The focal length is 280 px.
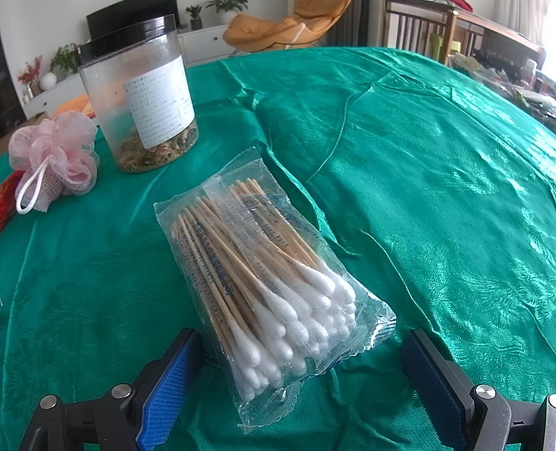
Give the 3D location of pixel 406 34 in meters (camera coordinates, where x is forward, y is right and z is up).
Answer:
(1.666, 0.931, 1.505)

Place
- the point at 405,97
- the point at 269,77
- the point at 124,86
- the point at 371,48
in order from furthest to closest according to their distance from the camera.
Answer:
the point at 371,48, the point at 269,77, the point at 405,97, the point at 124,86

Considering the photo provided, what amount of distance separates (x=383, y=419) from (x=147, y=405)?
0.083 metres

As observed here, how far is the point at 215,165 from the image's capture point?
0.205 m

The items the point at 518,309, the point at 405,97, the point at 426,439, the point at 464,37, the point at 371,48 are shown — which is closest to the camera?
the point at 426,439

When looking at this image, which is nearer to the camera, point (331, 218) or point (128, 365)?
point (128, 365)

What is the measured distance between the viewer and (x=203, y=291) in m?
0.104

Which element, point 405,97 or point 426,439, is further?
point 405,97

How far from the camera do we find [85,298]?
13.3 centimetres

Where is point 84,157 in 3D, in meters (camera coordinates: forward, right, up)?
(0.196, -0.163, 0.062)

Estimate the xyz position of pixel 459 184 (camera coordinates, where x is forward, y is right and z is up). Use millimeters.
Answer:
(178, 132, 34)

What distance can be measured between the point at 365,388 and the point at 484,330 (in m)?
0.067

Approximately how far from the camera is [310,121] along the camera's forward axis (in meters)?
0.243

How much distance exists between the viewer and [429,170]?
190 mm

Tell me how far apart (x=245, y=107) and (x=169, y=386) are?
264 millimetres

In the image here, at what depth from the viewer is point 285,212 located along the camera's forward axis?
5.01 inches

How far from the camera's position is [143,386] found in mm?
68

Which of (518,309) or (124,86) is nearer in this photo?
(518,309)

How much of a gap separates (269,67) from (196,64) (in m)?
2.332

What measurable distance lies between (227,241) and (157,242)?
0.213 feet

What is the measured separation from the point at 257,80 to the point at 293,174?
0.750 ft

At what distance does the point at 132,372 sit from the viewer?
0.342 feet

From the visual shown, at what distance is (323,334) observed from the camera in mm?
88
